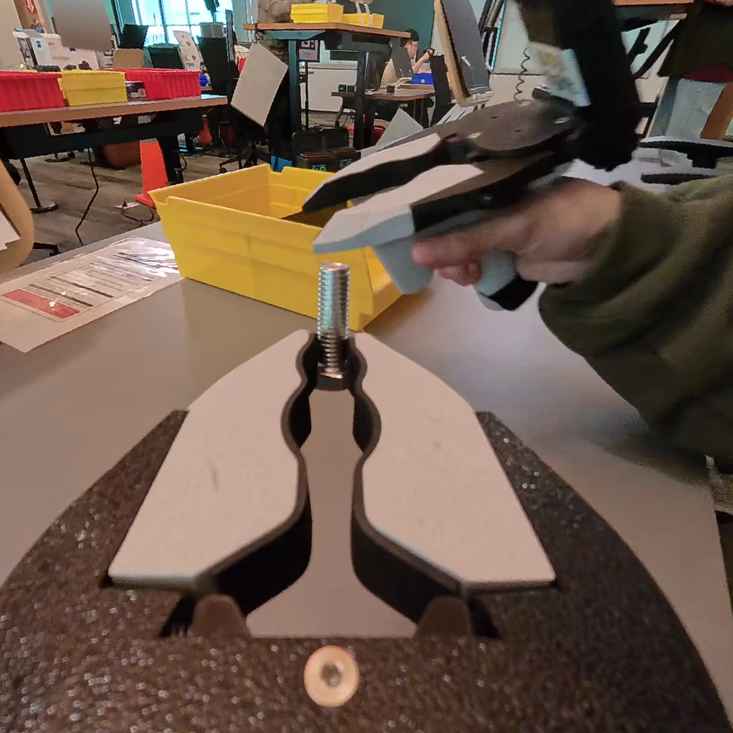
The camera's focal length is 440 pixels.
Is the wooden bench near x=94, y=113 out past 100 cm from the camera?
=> Yep
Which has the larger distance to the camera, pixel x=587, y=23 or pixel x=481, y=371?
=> When pixel x=587, y=23 and pixel x=481, y=371 are compared by camera distance, the farther is pixel x=481, y=371.
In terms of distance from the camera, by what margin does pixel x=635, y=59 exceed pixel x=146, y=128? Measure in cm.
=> Measured from the camera, pixel x=635, y=59 sits behind pixel x=146, y=128 by 78.6 cm.
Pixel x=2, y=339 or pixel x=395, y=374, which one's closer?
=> Measured from the camera, the closer of pixel x=395, y=374 and pixel x=2, y=339 is pixel x=395, y=374.
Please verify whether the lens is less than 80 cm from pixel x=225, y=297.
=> Yep
